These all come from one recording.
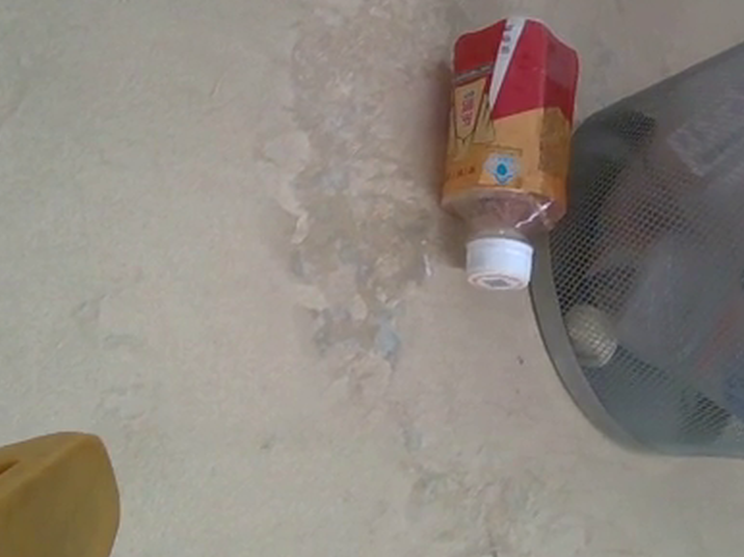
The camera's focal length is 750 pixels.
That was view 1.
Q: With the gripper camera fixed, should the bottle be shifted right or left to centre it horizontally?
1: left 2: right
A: 1
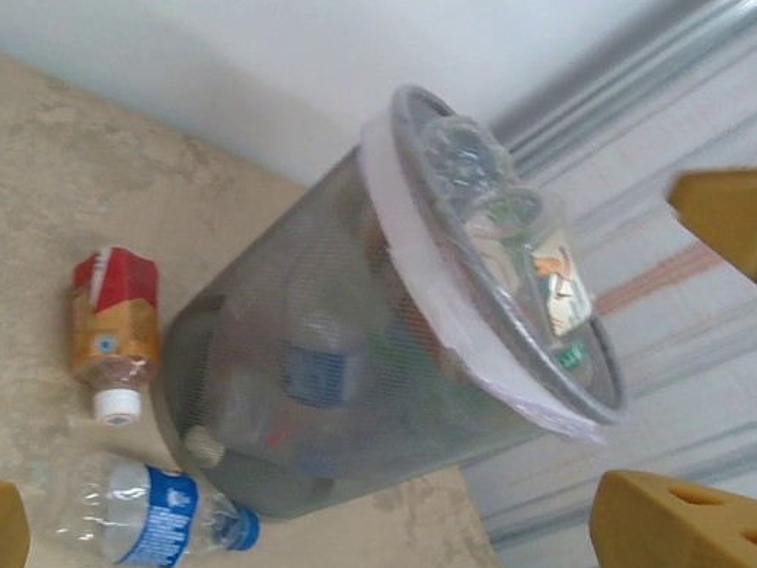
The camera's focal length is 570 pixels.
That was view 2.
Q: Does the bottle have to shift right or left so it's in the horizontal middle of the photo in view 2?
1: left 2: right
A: 2
